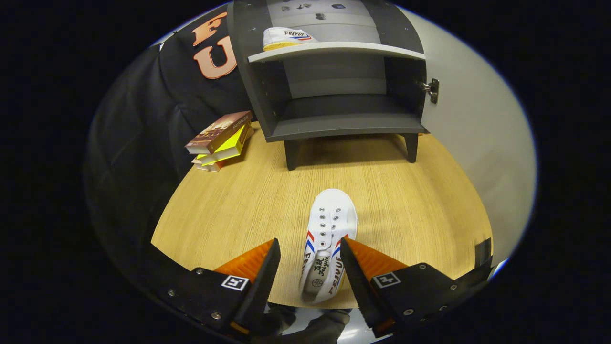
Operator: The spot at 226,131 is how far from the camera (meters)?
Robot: About 0.430 m from the camera.
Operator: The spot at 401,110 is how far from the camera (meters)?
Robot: About 0.325 m from the camera.
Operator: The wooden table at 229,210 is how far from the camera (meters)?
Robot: About 0.337 m from the camera.
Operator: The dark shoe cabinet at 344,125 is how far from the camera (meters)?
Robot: About 0.290 m from the camera.
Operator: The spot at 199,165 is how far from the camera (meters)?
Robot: About 0.469 m from the camera.
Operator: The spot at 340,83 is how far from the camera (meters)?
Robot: About 0.434 m from the camera.
